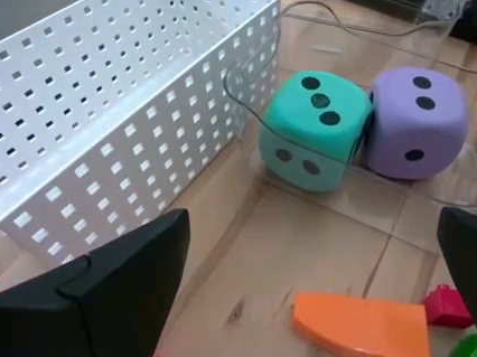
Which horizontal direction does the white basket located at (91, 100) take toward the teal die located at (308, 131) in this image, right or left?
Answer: Right.
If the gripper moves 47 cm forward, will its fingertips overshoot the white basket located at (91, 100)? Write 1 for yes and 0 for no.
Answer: 1
